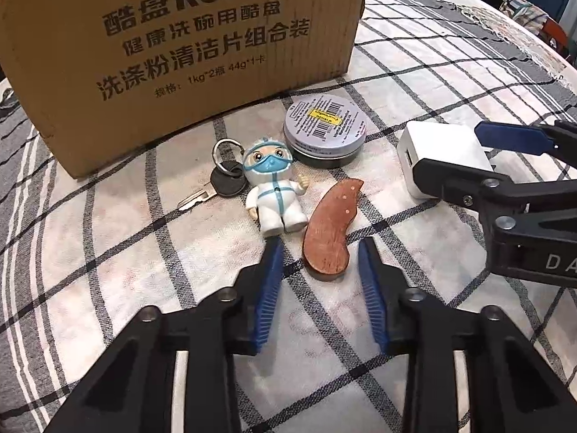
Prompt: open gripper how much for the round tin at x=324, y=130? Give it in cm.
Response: That'd be about 4.7 centimetres.

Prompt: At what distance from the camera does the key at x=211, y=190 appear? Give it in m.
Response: Somewhere near 0.142 metres.

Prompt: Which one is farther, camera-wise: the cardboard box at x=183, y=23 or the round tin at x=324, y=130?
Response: The round tin is further.

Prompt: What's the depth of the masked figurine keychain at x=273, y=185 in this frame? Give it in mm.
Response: It's 128 millimetres away.

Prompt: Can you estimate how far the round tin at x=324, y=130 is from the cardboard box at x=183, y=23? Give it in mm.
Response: Estimated: 99 millimetres.

